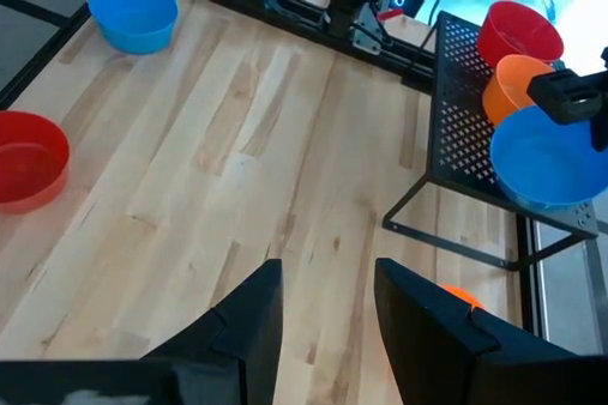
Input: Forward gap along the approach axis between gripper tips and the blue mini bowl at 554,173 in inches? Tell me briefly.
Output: 13 inches more.
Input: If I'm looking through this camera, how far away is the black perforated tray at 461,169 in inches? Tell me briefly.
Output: Maybe 17 inches.
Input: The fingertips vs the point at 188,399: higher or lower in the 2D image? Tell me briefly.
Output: The fingertips are higher in the 2D image.
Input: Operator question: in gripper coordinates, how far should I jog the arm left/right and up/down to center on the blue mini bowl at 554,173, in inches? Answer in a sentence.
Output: Go 11 inches right and 2 inches down.
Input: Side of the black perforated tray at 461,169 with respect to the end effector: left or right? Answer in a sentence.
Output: For the black perforated tray at 461,169, it's right.
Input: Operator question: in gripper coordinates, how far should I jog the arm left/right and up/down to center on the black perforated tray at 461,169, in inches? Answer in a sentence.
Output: Go 7 inches right and 2 inches down.
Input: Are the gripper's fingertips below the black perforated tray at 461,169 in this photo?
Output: Yes.
